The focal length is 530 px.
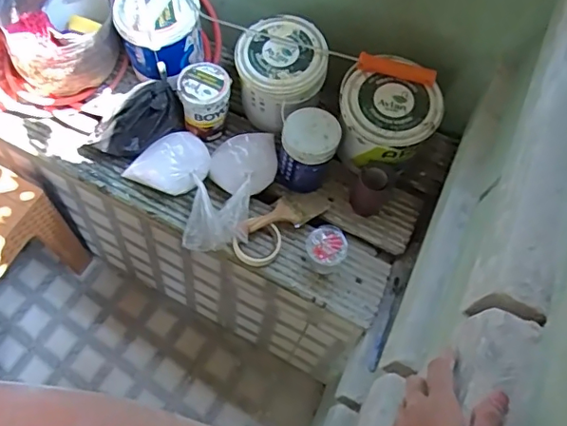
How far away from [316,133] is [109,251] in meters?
0.749

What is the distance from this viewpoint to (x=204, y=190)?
1.073 metres

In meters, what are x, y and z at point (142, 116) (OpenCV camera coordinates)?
(-0.288, -0.198, 1.051)

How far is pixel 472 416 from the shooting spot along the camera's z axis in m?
0.439

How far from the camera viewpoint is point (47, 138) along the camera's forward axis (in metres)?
1.127

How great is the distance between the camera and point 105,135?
1068mm

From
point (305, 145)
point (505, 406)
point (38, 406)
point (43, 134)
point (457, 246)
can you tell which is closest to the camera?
point (38, 406)

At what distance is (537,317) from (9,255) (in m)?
1.048

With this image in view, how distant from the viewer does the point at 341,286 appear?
1089 mm

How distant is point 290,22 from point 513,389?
81.9 cm

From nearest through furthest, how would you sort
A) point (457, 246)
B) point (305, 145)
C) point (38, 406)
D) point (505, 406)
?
point (38, 406) → point (505, 406) → point (457, 246) → point (305, 145)

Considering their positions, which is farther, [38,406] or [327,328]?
[327,328]

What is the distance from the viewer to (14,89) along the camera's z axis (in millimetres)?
1115

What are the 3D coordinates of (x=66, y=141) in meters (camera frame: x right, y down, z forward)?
(-0.488, -0.160, 1.134)

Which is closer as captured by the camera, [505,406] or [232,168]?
[505,406]

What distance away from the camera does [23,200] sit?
1144mm

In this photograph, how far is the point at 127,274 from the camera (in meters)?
1.545

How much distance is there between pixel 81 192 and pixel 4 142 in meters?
0.206

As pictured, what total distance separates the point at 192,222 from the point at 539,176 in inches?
26.74

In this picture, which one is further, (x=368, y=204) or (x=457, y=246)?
(x=368, y=204)

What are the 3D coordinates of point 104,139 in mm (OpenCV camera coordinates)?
(-375, -154, 1072)

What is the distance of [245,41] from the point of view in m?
1.064

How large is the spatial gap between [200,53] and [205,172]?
30.0 cm
